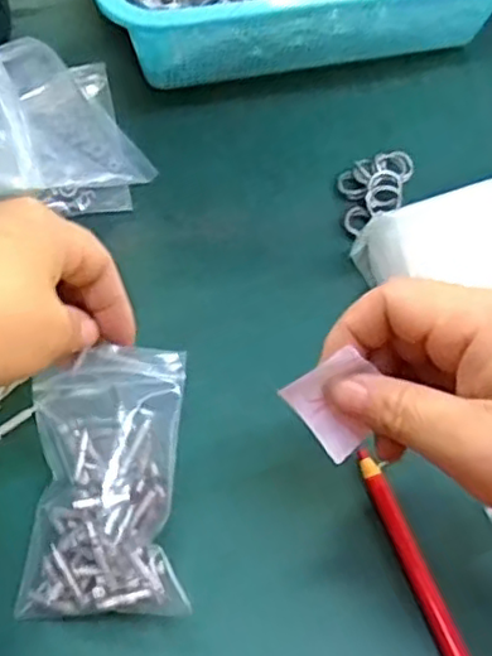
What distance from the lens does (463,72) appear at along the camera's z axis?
1.708ft

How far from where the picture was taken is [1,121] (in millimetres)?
391

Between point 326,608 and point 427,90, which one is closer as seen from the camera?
point 326,608

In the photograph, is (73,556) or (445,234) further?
(445,234)

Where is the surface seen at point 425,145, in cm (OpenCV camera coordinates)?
(10.8, -11.0, 48.3)

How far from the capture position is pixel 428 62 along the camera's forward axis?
0.521 m

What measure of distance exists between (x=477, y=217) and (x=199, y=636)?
0.805 feet

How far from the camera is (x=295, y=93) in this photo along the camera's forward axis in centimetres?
50.4

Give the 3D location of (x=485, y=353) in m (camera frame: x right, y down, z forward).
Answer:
(0.074, 0.008, 0.245)

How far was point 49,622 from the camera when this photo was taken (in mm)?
307

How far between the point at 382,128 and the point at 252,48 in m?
0.093

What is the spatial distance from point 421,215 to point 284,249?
75 mm

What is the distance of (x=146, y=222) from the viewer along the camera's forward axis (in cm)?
43.2

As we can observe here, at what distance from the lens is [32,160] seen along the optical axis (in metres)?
0.399

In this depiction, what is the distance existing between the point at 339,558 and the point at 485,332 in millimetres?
141

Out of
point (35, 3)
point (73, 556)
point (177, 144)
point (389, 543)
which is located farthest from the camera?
point (35, 3)

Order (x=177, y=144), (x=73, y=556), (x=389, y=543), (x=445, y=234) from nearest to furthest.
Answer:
1. (x=73, y=556)
2. (x=389, y=543)
3. (x=445, y=234)
4. (x=177, y=144)

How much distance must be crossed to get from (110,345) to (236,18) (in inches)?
8.87

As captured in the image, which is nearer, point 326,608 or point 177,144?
point 326,608

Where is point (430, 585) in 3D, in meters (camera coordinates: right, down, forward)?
(0.079, 0.111, 0.329)

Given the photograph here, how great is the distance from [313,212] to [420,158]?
0.273ft

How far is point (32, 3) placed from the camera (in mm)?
528

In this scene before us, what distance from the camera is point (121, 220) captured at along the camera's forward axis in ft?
1.416
